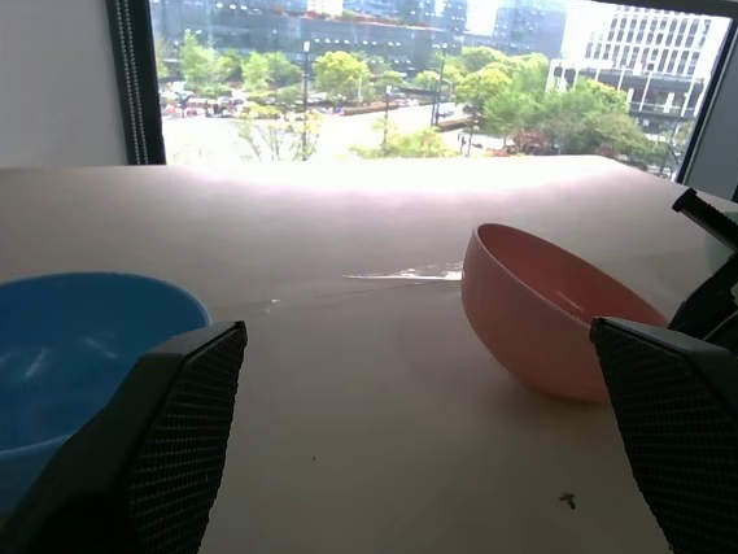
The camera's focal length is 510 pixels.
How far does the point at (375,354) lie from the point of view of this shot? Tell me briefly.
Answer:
The point at (375,354) sits about 31.4 centimeters away.
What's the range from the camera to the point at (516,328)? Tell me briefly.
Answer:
25.8 centimeters, roughly.
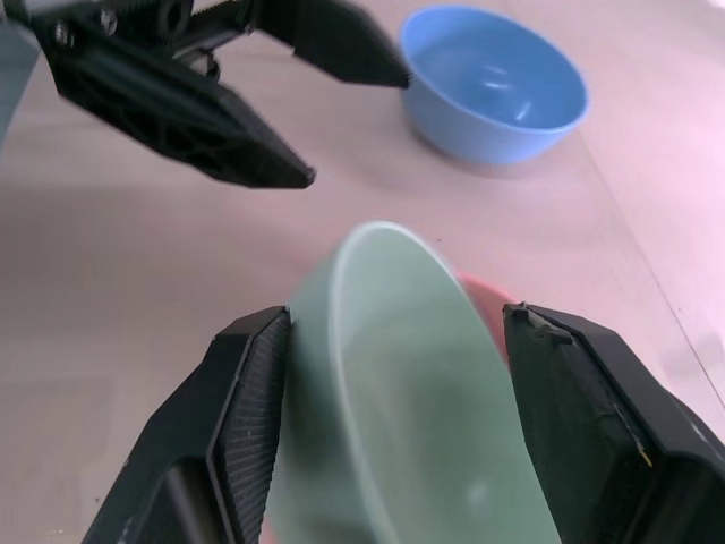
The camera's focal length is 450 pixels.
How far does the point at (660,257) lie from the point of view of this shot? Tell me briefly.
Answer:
The point at (660,257) sits about 31.6 centimeters away.
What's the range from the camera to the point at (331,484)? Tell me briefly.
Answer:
7.8 centimeters, roughly.
